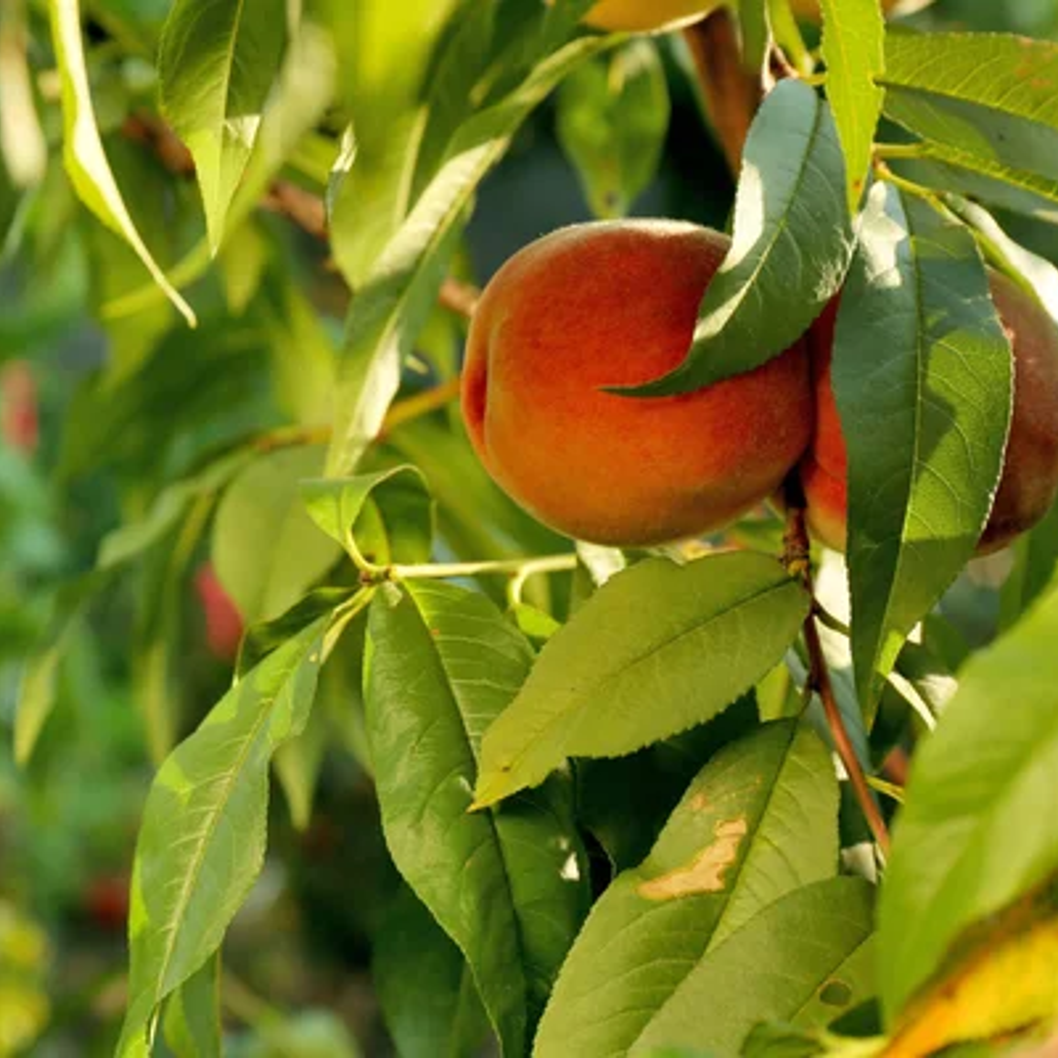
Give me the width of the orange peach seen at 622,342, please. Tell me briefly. Maybe 0.070 meters.
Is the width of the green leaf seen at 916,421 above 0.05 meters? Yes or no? no
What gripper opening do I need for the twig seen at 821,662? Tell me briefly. Approximately 0.004 meters.
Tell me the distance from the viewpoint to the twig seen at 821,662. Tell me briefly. Close to 0.556 meters.
